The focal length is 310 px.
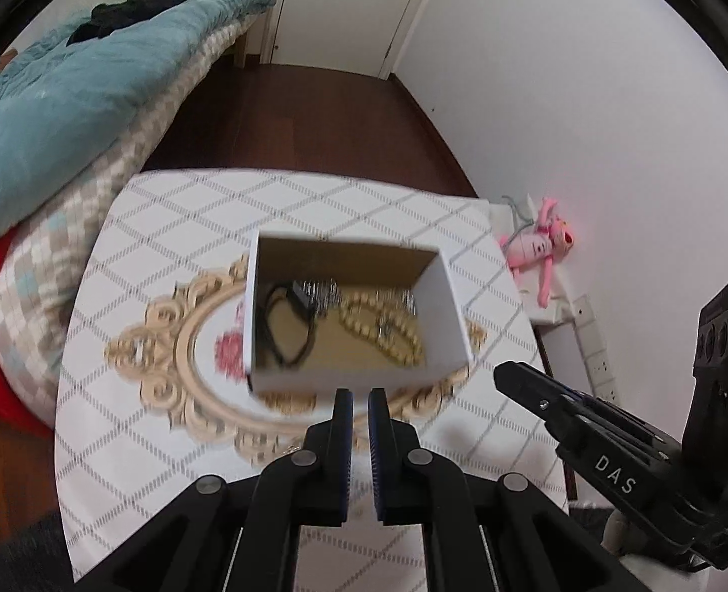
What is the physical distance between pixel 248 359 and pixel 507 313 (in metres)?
0.332

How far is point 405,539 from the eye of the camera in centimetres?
21.0

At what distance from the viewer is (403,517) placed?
0.062 meters

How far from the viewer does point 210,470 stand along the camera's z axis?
0.197 m

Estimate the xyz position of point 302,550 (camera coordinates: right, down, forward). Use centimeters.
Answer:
(-4.9, 20.6, 18.4)

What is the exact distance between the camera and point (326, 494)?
0.064 metres

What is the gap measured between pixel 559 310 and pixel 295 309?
2.691 ft

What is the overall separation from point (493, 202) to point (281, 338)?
1.079 meters

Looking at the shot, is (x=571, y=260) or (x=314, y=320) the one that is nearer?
(x=314, y=320)

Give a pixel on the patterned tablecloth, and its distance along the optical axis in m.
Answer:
(165, 458), 0.188 m

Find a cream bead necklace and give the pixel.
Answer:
[380,327]

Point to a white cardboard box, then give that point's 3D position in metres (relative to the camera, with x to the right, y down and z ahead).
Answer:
(355, 377), at (-0.006, 0.059, 0.219)

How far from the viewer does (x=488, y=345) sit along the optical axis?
345mm

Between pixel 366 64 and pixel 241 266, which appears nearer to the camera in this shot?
pixel 241 266

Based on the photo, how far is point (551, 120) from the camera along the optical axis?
2.479 ft

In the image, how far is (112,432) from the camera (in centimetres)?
17.9

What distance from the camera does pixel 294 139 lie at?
1157 millimetres

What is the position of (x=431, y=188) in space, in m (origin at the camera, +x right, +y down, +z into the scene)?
(0.292, -0.466, 1.255)

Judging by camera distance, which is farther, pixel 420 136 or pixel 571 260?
pixel 420 136

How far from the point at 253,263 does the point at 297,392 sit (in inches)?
4.54
